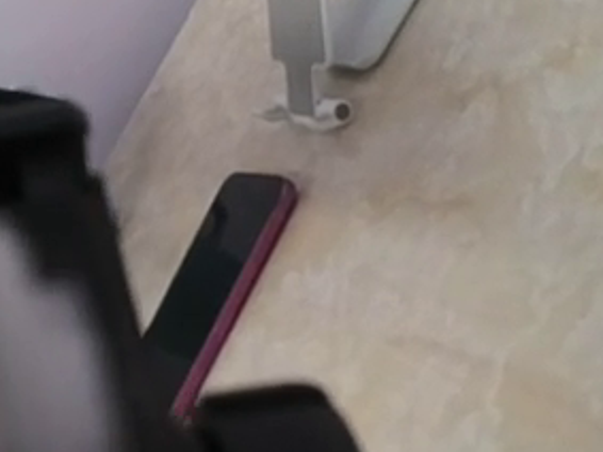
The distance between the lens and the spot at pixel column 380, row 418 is 16.2 inches.
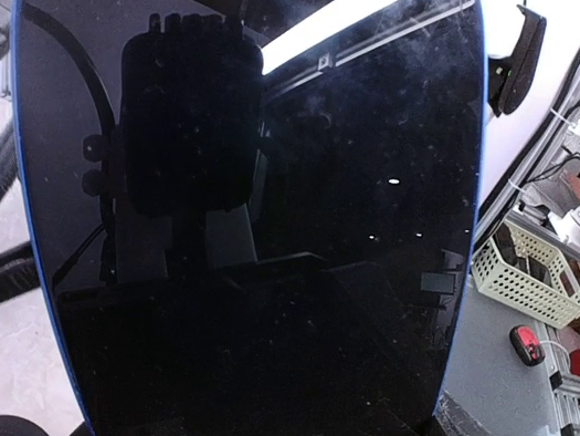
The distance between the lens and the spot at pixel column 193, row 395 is 2.4 inches.
